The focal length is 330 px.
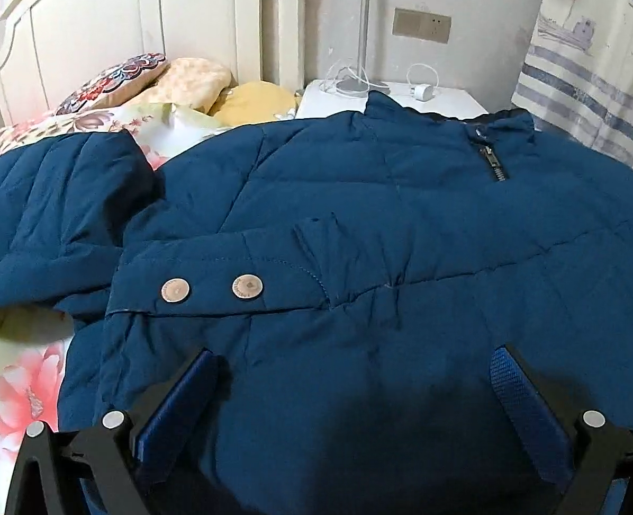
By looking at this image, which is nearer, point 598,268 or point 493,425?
point 493,425

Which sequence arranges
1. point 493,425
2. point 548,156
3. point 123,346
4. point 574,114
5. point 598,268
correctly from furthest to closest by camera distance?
point 574,114
point 548,156
point 598,268
point 123,346
point 493,425

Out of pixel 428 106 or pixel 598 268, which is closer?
pixel 598 268

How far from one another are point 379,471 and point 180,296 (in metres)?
0.106

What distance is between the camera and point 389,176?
0.702 ft

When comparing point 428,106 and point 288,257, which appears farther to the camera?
point 428,106

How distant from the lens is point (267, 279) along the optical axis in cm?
14.2

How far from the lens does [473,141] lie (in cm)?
26.1

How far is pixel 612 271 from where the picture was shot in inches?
5.73

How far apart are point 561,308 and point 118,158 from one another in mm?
285

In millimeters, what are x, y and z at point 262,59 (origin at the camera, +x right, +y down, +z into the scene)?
(-178, -595, 858)

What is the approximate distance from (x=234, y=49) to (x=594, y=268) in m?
1.013

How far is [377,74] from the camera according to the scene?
897mm

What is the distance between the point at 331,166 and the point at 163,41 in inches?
38.45

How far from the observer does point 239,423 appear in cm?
10.3

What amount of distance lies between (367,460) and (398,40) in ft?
3.411

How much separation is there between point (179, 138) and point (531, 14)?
108.2 cm

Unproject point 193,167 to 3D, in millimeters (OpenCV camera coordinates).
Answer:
(-96, -69, 235)

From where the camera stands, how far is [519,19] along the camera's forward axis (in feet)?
2.212

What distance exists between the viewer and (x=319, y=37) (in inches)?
32.35

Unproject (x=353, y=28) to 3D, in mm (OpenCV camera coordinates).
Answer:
(88, -671, 789)

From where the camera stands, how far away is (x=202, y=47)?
2.674 ft

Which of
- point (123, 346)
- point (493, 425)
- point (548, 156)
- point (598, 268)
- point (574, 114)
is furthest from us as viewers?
point (574, 114)
